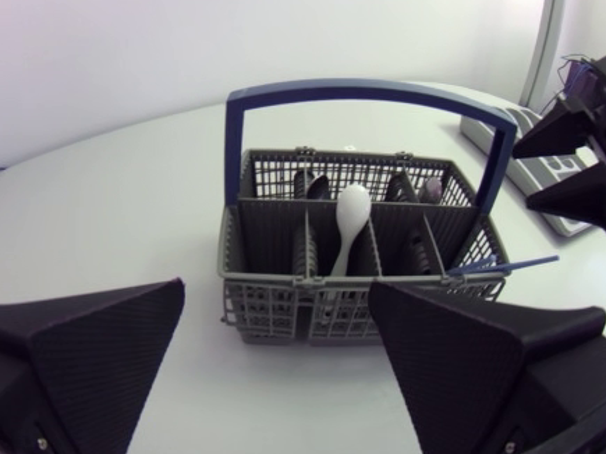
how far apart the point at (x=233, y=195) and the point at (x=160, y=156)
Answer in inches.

12.8 inches.

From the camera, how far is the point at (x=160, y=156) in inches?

19.2 inches.

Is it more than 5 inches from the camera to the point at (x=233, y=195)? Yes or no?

Yes.

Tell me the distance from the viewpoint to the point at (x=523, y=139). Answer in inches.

9.2 inches.

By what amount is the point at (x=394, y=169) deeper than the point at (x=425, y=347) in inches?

9.4 inches.

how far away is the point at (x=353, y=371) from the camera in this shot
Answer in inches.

10.5 inches.

